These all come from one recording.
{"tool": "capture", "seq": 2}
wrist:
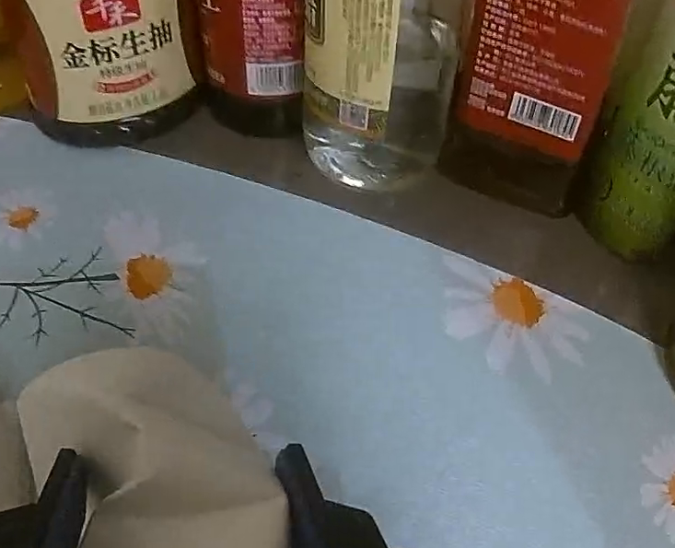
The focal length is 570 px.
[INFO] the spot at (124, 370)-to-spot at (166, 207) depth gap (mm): 127
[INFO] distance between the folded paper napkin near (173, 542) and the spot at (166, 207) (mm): 177
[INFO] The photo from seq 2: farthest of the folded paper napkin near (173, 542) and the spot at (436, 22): spot at (436, 22)
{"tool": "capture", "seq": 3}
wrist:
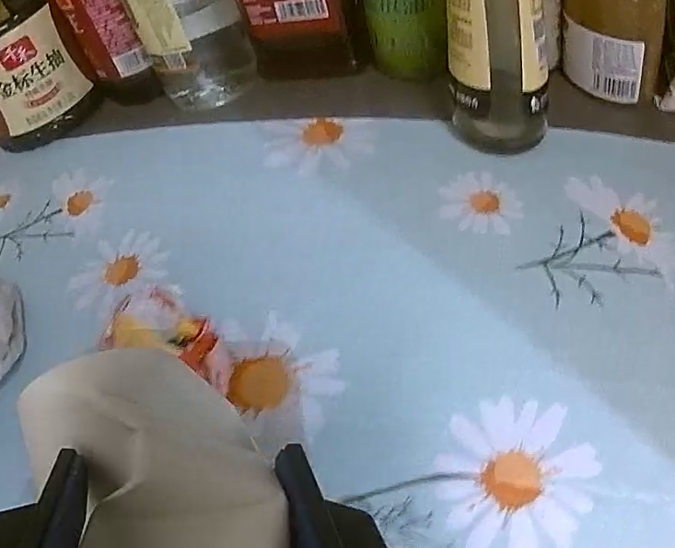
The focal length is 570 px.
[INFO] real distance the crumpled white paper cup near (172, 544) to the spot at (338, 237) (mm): 189
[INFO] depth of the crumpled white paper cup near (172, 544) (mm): 91
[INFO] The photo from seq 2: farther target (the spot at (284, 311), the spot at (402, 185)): spot at (402, 185)
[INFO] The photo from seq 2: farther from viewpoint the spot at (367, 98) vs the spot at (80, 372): spot at (367, 98)
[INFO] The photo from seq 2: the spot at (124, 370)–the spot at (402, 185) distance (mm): 174
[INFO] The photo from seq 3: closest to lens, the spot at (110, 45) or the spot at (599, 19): spot at (599, 19)
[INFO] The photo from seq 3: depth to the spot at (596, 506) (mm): 173
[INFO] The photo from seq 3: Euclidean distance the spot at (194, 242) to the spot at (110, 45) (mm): 168
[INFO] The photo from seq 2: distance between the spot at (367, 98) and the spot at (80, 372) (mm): 153
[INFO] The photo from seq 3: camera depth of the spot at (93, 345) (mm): 246
